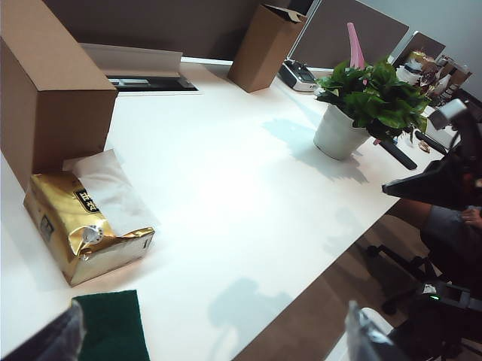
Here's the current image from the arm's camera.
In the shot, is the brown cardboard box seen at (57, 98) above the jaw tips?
yes
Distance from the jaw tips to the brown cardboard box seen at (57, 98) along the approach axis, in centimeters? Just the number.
30.7
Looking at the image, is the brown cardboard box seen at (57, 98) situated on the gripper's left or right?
left
